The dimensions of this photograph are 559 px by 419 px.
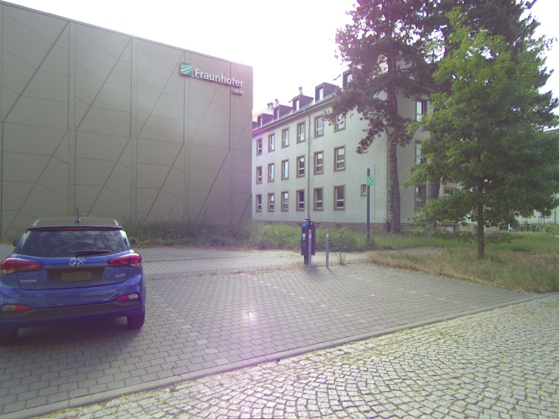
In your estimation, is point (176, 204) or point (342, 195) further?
point (342, 195)

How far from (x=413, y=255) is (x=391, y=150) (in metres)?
13.3

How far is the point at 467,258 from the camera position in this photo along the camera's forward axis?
463 inches

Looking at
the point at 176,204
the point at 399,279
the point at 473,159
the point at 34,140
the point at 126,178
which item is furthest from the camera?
the point at 176,204

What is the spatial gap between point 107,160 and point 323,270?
12390 mm

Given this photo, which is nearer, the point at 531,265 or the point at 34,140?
the point at 531,265

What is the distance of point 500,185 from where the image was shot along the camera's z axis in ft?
33.4

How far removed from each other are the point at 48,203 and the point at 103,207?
2.26m

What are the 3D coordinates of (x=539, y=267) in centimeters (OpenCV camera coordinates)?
(620, 134, 857)

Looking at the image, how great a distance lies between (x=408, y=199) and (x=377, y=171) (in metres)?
3.59

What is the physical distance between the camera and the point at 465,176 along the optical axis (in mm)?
11137

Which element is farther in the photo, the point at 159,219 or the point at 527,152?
the point at 159,219

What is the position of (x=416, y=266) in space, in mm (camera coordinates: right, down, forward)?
(4038, 1642, 10419)

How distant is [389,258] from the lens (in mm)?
11244

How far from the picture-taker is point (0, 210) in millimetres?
14080

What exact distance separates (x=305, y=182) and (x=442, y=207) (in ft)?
80.1

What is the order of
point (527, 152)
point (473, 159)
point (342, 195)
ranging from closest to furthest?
1. point (527, 152)
2. point (473, 159)
3. point (342, 195)

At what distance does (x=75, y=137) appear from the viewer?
51.4 feet

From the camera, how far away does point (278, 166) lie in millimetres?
39877

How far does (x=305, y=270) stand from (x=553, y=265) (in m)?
5.94

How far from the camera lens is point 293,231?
16.8 metres

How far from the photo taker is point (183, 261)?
10.0 m

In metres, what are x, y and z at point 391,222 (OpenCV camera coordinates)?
(7.49, 0.84, 23.59)
